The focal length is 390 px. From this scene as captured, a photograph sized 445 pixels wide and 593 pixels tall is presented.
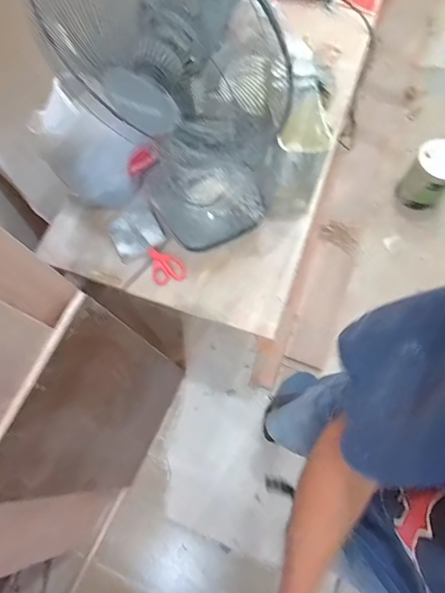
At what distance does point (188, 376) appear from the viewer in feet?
4.740

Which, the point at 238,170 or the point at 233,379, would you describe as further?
the point at 233,379

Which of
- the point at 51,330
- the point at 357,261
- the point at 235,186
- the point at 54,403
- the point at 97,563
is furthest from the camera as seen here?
the point at 357,261

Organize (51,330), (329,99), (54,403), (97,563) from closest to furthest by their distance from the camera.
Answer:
(51,330) → (54,403) → (329,99) → (97,563)

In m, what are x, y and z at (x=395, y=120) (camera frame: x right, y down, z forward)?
(0.770, -0.783, 1.750)

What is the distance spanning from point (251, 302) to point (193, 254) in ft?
0.592

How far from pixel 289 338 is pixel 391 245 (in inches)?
23.09

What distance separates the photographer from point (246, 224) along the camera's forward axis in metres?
0.957

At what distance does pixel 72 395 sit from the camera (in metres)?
0.883

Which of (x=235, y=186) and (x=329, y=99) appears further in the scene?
(x=329, y=99)

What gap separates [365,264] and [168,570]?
1.286m

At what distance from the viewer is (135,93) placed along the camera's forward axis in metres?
0.563

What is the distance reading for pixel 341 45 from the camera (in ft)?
4.057

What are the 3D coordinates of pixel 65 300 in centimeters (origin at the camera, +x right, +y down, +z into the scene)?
(-30.5, 0.7, 76.3)

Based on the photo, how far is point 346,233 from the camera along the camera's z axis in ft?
5.096

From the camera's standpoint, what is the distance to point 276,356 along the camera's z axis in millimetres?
1420

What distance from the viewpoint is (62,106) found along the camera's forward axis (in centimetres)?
82.8

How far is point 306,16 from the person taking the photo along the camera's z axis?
4.006 feet

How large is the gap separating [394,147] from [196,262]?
1330mm

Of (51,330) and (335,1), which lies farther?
(335,1)

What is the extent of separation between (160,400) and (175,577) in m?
0.583

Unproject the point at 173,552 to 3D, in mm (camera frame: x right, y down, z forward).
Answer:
(-160, 835, 1287)

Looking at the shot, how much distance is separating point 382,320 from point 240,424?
3.777 ft
